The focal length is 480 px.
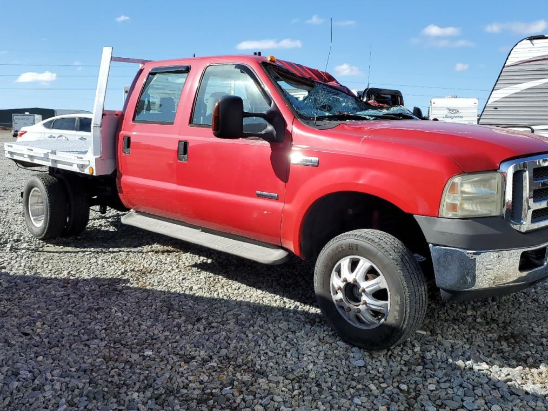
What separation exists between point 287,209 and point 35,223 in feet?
12.3

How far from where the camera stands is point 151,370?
2921mm

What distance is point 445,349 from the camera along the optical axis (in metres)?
3.22

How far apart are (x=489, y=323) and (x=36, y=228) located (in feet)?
16.3

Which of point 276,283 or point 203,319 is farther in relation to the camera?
point 276,283

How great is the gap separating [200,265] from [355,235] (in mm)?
2241

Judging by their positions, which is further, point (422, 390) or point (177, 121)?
point (177, 121)

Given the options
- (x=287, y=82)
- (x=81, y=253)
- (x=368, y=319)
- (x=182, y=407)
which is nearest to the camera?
(x=182, y=407)

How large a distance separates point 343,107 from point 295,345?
2048mm

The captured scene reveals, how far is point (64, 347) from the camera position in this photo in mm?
3185

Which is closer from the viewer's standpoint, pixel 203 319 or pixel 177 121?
pixel 203 319

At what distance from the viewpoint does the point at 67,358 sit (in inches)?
119

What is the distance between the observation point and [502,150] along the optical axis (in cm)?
287

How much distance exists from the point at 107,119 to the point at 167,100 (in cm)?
87

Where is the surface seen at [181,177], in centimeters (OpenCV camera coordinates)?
(-83, -25, 431)

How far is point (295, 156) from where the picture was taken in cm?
349

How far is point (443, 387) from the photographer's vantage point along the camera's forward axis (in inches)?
110

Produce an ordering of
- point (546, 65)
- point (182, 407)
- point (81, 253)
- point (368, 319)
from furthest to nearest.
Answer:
point (546, 65) > point (81, 253) > point (368, 319) > point (182, 407)

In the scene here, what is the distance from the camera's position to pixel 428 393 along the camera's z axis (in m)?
2.75

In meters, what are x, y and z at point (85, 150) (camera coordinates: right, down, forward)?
(-2.29, -0.66, 5.83)

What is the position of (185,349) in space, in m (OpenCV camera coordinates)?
(-0.58, 0.94, 3.18)

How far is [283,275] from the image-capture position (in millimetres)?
4732

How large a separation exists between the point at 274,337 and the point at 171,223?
1.80 metres
